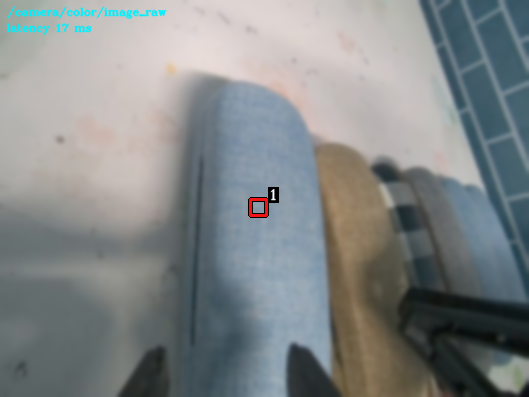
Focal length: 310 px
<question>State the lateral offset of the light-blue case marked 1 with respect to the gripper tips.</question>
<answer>1.3 centimetres to the right.</answer>
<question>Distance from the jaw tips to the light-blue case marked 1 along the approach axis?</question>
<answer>4.6 centimetres.</answer>
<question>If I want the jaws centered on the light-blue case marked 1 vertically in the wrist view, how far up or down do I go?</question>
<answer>2.0 centimetres up.</answer>
